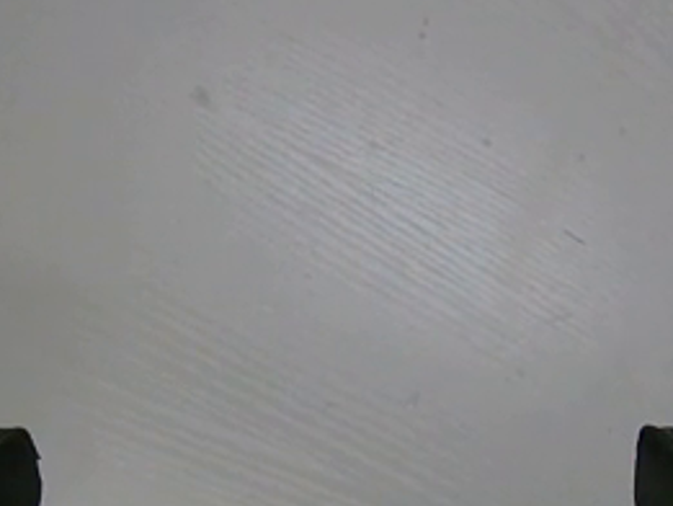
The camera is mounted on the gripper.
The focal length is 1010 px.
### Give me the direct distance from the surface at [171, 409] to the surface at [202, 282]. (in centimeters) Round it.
approximately 4 centimetres

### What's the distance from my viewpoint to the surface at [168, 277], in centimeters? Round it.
approximately 34 centimetres

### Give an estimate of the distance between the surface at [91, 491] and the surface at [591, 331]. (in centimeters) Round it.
approximately 20 centimetres

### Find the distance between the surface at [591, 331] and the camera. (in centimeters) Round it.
approximately 39 centimetres

